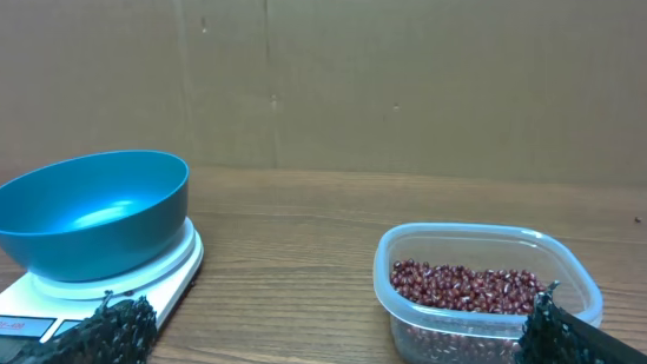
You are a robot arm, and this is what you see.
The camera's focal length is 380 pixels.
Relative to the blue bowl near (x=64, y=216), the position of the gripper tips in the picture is lower.
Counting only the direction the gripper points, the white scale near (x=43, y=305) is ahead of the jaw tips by 174 mm.
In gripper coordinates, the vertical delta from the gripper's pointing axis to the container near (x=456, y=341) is 137 mm down.
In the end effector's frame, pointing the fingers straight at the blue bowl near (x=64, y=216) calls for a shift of 290 mm to the left and 126 mm down.
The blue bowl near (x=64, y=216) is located 415 mm from the end effector's fingertips.
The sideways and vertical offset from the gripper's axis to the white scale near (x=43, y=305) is 254 mm to the left and 158 mm down.
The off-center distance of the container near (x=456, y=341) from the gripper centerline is 77 mm to the right.
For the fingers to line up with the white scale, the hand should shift 254 mm to the left.
